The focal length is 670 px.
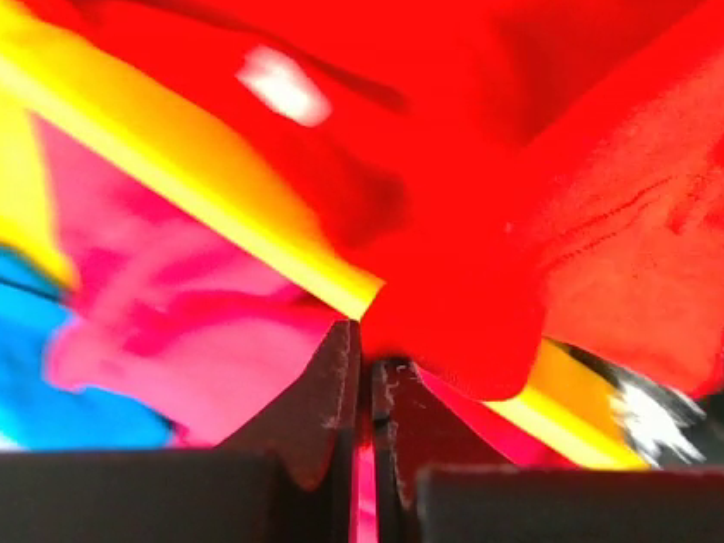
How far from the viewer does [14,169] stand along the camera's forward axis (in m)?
0.349

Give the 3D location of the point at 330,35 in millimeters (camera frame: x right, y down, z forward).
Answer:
(-12, -89, 249)

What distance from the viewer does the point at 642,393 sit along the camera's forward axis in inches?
12.64

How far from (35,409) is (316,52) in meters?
0.274

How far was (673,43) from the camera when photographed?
0.655ft

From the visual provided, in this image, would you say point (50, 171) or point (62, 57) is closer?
point (62, 57)

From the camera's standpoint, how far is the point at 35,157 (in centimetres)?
33.8

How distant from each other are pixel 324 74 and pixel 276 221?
0.060m

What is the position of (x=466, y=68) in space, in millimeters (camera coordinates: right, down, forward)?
(38, -74, 241)

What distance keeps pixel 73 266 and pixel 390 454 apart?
329 millimetres

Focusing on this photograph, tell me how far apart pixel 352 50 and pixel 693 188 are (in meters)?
0.130

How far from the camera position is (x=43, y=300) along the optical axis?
0.389 m

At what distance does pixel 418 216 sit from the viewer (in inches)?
10.81

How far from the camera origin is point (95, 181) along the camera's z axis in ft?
1.033

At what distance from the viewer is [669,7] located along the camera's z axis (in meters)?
0.204

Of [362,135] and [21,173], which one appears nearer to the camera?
[362,135]

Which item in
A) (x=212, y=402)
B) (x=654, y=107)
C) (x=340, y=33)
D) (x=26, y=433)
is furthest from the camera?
(x=26, y=433)
